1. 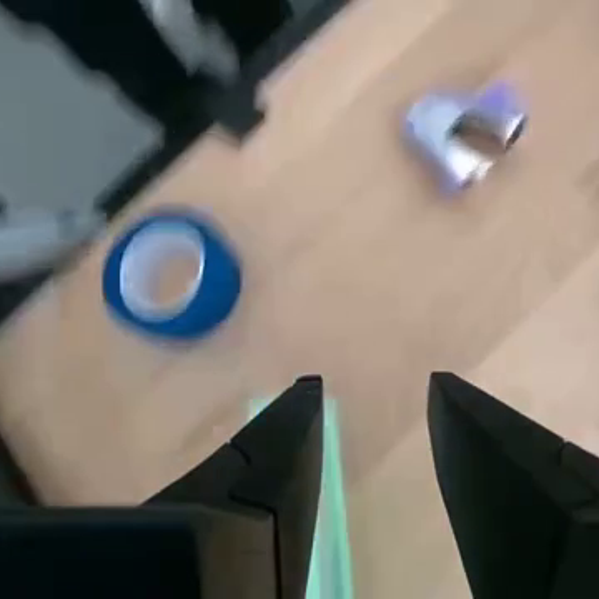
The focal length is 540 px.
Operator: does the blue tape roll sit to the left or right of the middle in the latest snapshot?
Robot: left
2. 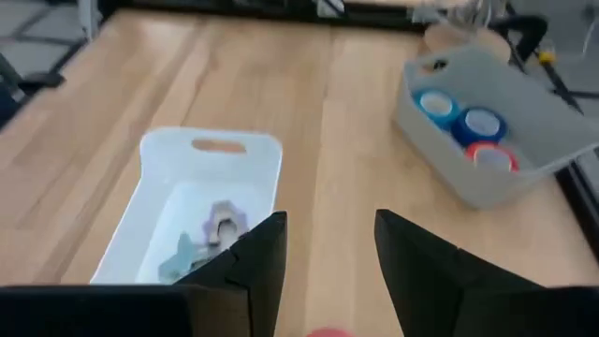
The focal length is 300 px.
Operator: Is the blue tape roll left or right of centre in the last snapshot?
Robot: right
